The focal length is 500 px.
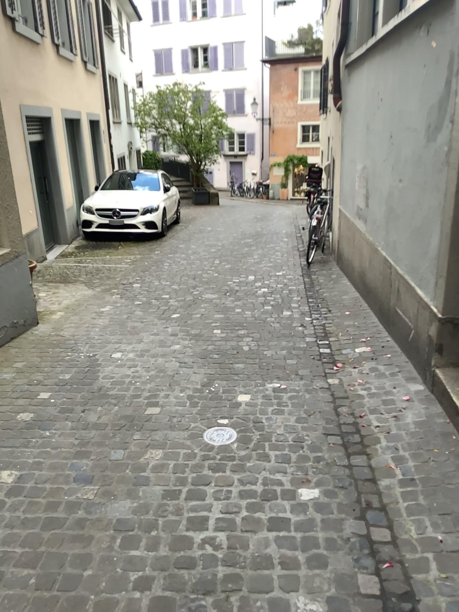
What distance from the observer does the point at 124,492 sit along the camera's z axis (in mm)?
2393

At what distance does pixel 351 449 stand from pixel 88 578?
1.47 meters

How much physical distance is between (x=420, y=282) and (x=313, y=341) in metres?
1.17

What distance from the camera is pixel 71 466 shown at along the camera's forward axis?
2602 millimetres

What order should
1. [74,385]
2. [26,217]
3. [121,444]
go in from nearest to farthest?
[121,444] → [74,385] → [26,217]

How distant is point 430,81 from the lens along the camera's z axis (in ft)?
10.2

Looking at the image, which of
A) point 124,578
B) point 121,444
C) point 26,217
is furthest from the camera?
point 26,217

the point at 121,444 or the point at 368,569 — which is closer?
the point at 368,569

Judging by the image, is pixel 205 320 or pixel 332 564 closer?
pixel 332 564

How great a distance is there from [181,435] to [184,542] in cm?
87

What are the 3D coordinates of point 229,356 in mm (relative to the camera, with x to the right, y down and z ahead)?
(8, 455, 4027)

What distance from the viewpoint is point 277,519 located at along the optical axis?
219 centimetres

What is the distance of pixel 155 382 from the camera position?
3594 millimetres

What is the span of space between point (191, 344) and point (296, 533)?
233 cm

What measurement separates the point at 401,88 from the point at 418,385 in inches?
85.5

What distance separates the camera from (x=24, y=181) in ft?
15.4

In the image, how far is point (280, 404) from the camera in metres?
3.25

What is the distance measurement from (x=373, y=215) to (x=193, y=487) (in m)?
3.29

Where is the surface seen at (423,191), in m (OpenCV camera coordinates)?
(1.26, -0.70, 3.27)

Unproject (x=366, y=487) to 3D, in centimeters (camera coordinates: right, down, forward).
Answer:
(65, 90, 240)

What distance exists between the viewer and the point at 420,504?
2250mm

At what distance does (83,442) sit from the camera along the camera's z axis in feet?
9.29
